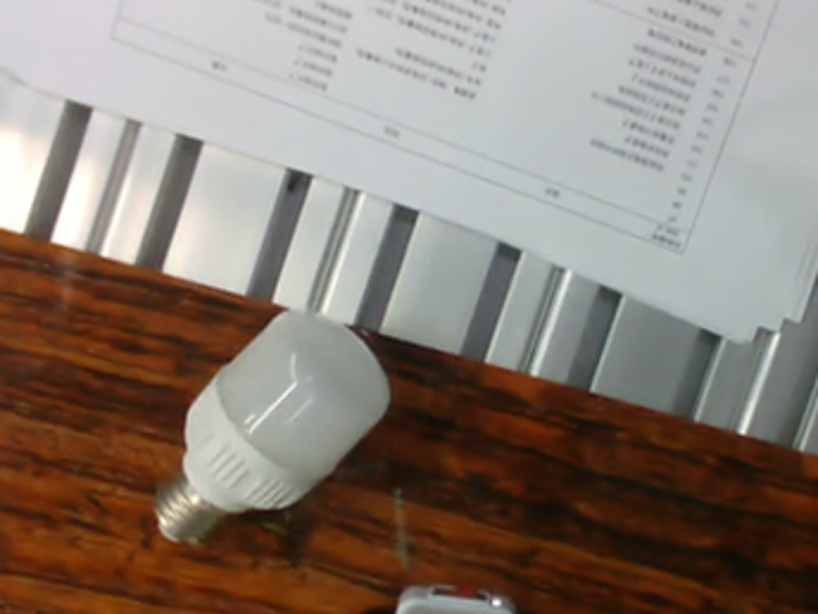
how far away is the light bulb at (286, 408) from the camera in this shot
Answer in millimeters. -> It's roughly 333mm from the lens.
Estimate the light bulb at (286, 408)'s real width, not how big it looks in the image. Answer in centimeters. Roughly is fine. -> Roughly 5cm.
